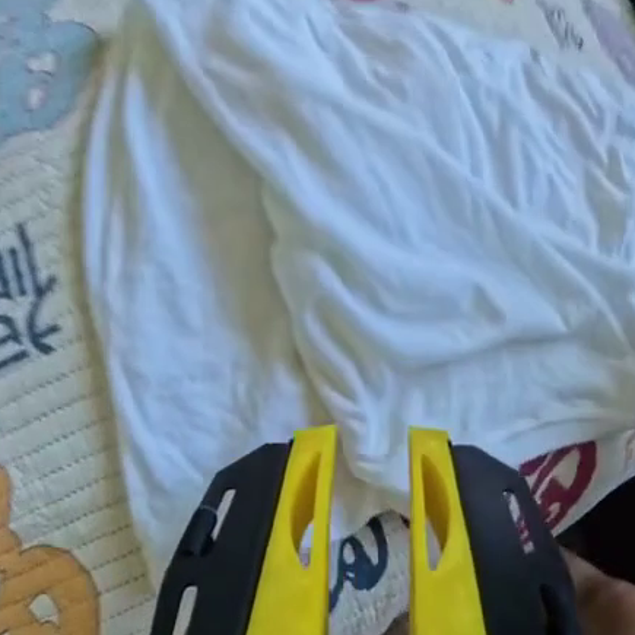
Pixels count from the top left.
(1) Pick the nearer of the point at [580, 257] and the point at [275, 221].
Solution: The point at [275, 221]
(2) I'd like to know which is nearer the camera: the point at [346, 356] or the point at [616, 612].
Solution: The point at [346, 356]
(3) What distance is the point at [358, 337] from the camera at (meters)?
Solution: 0.19 m
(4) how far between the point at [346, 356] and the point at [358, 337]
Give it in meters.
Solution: 0.01 m
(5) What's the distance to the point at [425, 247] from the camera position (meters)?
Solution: 0.21 m
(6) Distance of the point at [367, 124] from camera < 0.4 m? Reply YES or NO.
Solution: YES
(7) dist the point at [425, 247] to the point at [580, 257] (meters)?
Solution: 0.13 m
